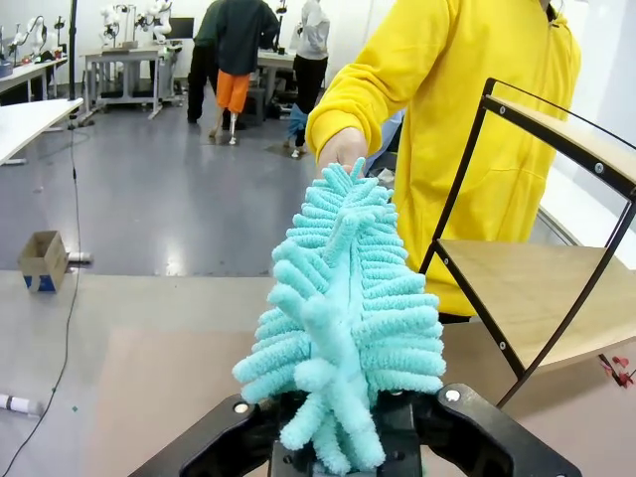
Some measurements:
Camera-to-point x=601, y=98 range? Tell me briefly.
Roughly 1.34 m from the viewpoint.

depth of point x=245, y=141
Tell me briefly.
Approximately 3.37 m.

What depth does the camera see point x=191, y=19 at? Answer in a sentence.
I'd estimate 3.89 m.

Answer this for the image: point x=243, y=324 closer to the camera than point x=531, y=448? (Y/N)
N

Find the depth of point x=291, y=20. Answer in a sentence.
That's 4.20 m.

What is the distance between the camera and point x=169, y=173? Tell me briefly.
Roughly 2.64 m from the viewpoint.

